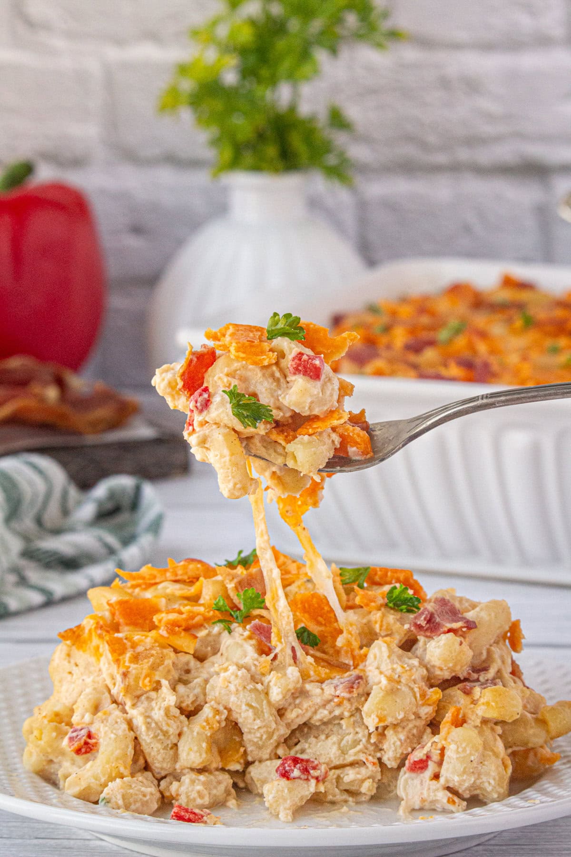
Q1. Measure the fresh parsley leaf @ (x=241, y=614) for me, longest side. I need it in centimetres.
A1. 1.9 centimetres

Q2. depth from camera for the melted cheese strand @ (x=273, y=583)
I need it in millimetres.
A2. 619 millimetres

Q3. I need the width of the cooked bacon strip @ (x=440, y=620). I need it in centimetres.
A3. 1.2 centimetres

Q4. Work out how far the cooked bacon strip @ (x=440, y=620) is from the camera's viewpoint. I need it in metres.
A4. 0.602 metres

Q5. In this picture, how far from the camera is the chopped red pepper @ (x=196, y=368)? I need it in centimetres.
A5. 59.8 centimetres

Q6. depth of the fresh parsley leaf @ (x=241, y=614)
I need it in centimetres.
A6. 61.0 centimetres

